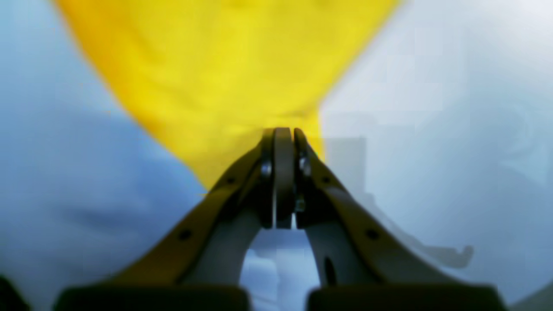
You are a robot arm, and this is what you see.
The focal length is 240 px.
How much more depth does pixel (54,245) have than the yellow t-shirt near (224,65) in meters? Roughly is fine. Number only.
0.11

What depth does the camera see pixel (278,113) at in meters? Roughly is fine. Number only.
0.13

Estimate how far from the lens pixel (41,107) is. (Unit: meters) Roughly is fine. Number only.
0.18

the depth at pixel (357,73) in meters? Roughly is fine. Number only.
0.11

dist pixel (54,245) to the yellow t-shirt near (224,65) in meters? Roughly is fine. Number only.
0.28

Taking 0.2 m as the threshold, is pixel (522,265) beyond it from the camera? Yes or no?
No

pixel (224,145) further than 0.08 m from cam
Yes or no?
Yes

